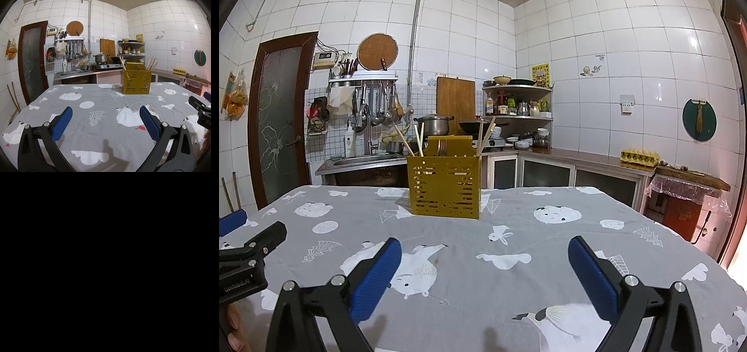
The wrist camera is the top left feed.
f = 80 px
Range to the grey cloth at column 100, row 100 (m)? Just the number. 0.36
How far apart, point to point, are pixel column 80, row 96 and the yellow slotted utensil holder at column 136, row 81 (m)? Just the number. 0.30
Compute the depth of pixel column 75, row 31 in camera coordinates. I need it in m. Just the number. 1.30
What's nearer the camera in this picture, the pot at column 101, row 58 or the yellow slotted utensil holder at column 136, row 81? yellow slotted utensil holder
Where along the depth axis is pixel column 164, row 45, counting from the camera (m)? Just the number. 1.37
